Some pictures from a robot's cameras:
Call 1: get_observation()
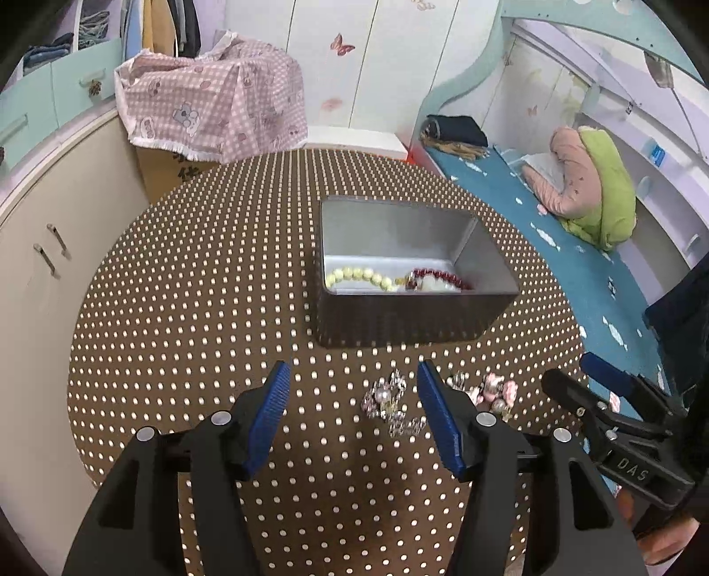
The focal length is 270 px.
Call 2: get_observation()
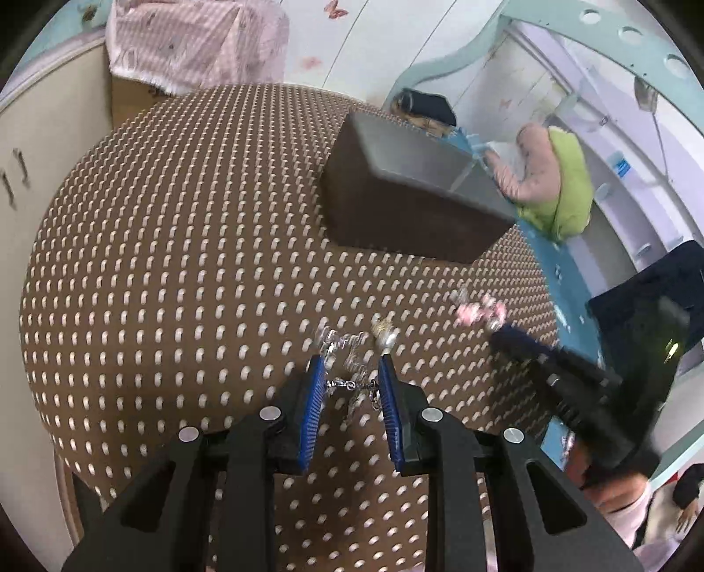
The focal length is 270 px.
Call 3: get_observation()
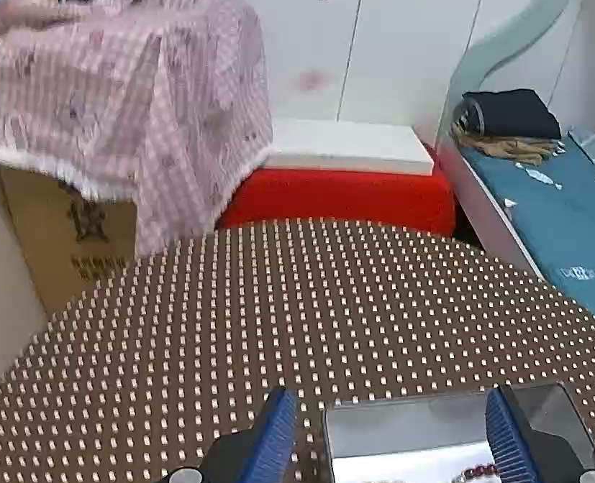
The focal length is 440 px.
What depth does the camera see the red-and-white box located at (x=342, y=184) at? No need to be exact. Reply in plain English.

The red-and-white box located at (x=342, y=184) sits about 1327 millimetres away.

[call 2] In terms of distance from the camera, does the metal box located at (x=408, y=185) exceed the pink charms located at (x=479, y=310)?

nope

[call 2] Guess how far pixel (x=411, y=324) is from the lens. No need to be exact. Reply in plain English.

It's about 185 millimetres away.

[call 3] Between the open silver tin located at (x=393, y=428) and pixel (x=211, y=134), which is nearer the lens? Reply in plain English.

The open silver tin located at (x=393, y=428) is closest.

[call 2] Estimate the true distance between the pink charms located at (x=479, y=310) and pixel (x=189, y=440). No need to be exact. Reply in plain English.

Somewhere around 223 millimetres.

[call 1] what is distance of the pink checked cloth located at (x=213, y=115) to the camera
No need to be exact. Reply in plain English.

Looks like 582 millimetres.

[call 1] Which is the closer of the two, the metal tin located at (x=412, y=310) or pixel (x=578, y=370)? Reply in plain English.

Pretty sure it's the metal tin located at (x=412, y=310).

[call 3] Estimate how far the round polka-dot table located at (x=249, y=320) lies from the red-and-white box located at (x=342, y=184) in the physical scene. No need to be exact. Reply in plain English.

About 1020 millimetres.

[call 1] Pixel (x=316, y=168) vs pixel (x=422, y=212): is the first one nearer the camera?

nope

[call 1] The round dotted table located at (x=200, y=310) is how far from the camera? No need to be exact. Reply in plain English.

Maybe 203 millimetres.

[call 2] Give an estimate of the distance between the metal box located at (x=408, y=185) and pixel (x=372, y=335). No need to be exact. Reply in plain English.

The distance is about 94 millimetres.

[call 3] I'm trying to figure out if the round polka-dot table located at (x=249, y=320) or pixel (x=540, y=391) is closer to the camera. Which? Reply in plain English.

Looks like pixel (x=540, y=391).

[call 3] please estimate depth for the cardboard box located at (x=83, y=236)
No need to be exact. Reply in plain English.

Roughly 955 millimetres from the viewpoint.

